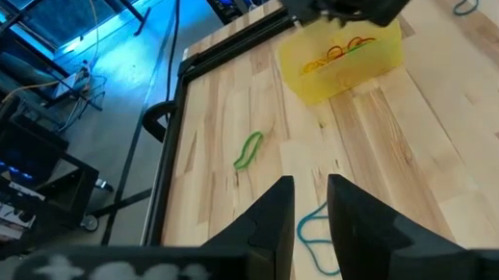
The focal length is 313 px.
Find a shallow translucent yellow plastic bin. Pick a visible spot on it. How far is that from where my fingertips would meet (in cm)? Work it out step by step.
Where the fingertips would meet: at (313, 189), depth ≈ 11.0 cm
Shallow translucent yellow plastic bin: at (345, 63), depth ≈ 45.9 cm
Ahead = object depth - fingertip depth = 45.9 - 11.0 = 34.9 cm
Right of the fingertips ≈ 7.9 cm
Down from the fingertips ≈ -12.5 cm
Total distance = sqrt(ahead^2 + right^2 + down^2) = sqrt(34.9^2 + 7.9^2 + (-12.5)^2) = 37.9 cm
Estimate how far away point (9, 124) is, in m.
1.755
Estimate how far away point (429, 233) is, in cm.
6.6
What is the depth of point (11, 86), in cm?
332.9
